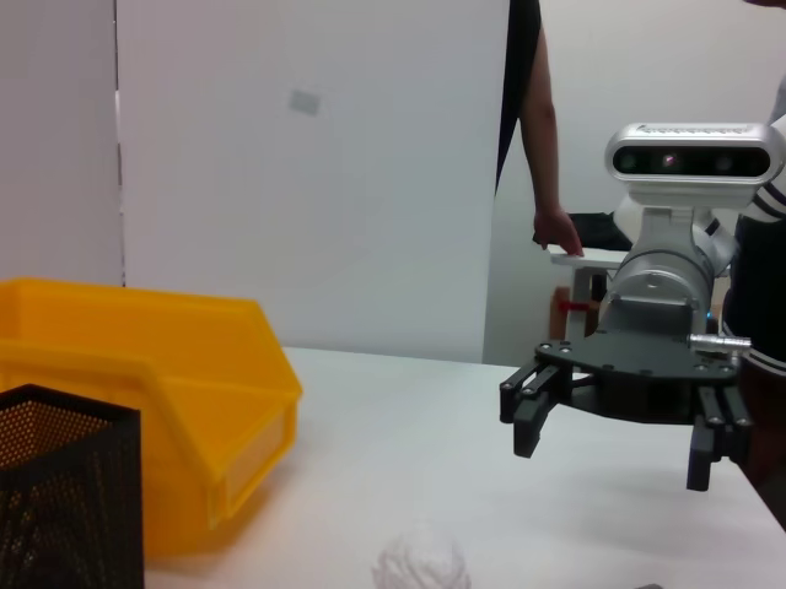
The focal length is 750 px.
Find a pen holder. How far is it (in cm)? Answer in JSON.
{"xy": [62, 492], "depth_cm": 30.0}
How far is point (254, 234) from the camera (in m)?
0.819
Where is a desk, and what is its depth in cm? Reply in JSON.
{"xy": [590, 259], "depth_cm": 198.4}
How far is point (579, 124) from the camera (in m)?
2.531
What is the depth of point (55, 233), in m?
0.698
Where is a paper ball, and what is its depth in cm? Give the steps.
Position in the image: (418, 568)
Edge pixels: (377, 557), (463, 557)
Size in pixels = 463 − 377 = 86 px
Actual size ≈ 4.9 cm
Depth = focal length × actual size ÷ size in pixels = 750 × 4.9 ÷ 86 = 42.7 cm
